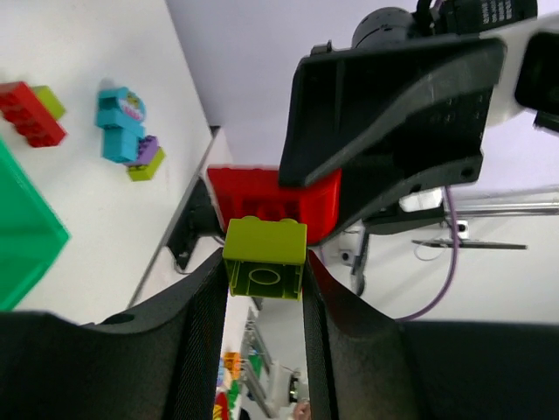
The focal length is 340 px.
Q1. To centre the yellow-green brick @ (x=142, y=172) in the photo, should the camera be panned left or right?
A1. left

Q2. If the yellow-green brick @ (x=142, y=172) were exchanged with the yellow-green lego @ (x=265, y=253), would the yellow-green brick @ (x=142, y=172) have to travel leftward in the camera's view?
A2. no

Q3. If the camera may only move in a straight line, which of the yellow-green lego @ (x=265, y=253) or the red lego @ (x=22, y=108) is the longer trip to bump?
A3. the red lego

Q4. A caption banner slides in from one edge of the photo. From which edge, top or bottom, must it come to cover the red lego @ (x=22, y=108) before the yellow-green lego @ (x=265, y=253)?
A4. top

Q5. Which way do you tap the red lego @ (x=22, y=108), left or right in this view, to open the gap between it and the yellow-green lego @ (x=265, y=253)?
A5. left

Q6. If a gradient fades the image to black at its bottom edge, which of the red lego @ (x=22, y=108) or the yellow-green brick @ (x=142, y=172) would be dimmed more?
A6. the yellow-green brick

